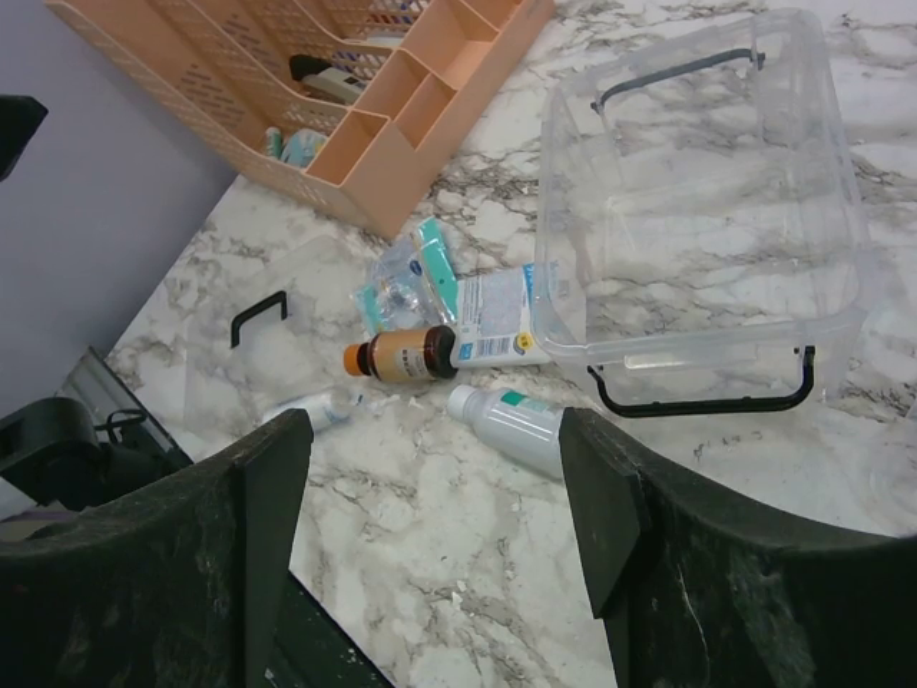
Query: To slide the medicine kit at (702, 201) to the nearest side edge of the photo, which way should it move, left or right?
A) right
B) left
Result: A
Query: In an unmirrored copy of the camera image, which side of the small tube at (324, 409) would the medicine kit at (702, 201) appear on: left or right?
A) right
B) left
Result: A
